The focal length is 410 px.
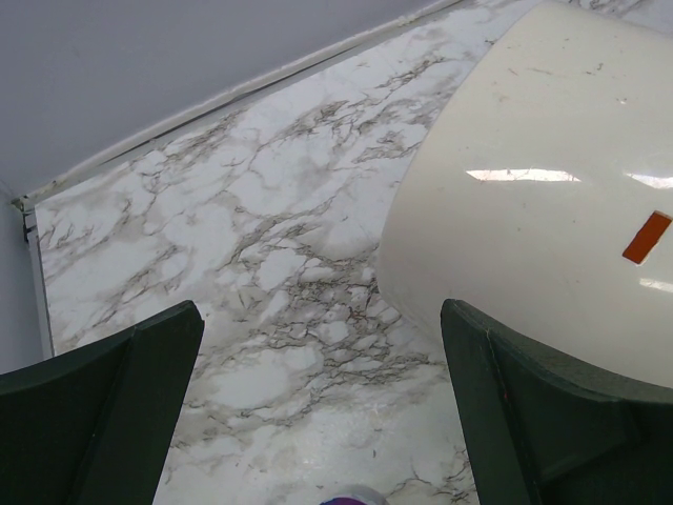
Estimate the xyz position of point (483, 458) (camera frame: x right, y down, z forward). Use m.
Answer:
(0.037, 0.052, 0.107)

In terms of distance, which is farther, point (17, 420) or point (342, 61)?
point (342, 61)

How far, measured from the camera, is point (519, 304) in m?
0.199

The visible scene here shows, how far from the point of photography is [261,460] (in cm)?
37.5

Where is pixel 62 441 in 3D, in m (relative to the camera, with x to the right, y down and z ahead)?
(-0.052, 0.035, 0.077)

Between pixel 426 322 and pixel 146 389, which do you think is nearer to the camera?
pixel 146 389

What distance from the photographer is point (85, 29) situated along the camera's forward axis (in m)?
0.458

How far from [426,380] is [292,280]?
171 millimetres

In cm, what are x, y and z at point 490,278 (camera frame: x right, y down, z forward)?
(7.5, 1.0, 20.5)

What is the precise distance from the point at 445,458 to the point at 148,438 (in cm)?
30.9

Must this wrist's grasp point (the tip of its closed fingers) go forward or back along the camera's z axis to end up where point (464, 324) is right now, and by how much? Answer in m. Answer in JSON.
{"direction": "back", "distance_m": 0.027}

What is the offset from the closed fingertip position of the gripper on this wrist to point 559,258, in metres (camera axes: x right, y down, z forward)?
(0.105, -0.018, 0.033)

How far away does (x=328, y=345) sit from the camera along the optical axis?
410 millimetres

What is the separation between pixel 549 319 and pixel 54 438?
0.190 meters

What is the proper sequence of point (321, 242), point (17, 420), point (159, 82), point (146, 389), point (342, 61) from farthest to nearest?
point (342, 61) → point (159, 82) → point (321, 242) → point (146, 389) → point (17, 420)

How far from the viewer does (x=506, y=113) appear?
19.6 cm

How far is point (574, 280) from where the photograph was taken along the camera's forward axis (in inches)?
7.08

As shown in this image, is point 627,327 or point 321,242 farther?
point 321,242

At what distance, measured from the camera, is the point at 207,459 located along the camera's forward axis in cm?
38.2

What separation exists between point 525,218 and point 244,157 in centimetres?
41.3

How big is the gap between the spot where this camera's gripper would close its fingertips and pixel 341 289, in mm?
284

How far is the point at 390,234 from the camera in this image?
0.766ft

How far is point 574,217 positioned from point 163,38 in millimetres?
517

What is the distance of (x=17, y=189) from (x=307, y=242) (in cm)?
43.2

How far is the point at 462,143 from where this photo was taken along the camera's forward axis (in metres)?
0.201

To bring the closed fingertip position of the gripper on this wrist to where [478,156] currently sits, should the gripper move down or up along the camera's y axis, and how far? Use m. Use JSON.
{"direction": "up", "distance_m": 0.067}

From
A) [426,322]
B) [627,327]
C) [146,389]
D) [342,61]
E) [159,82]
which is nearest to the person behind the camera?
[146,389]
